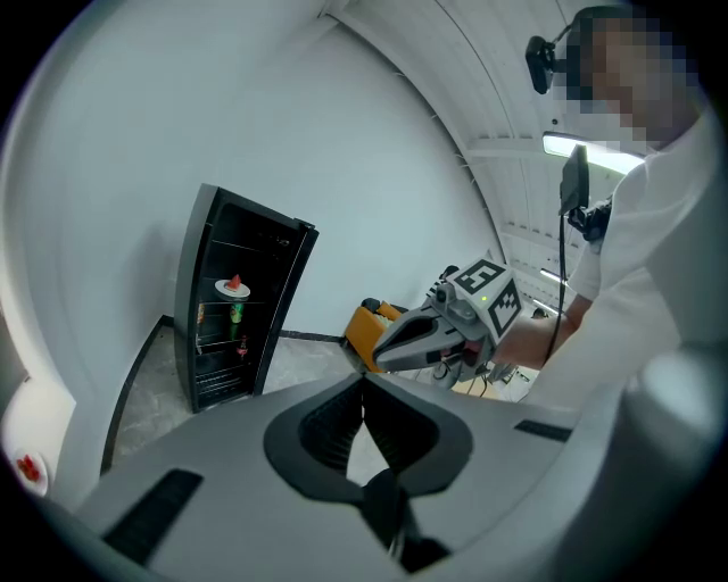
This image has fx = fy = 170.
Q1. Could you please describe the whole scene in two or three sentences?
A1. The photo is a fisheye view of a pale room, with a gripper's jaws in the foreground and a black fridge standing open by the wall. On the right, a person in a white top, whose face is pixelated, holds a gripper with black-and-white square markers on it. Part of a plate with red food on it is visible at the left edge.

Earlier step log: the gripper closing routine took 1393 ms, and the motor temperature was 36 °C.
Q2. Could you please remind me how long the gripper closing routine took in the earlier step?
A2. The gripper closing routine took 1393 ms.

Q3. What distance is the plate @ (224, 289) from the camera at?
A3. ~592 mm

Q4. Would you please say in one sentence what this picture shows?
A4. A wide-angle view over a gripper's dark jaws shows a person holding another gripper device in a room with an open fridge.

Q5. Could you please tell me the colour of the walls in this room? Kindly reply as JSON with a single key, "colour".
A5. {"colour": "white"}

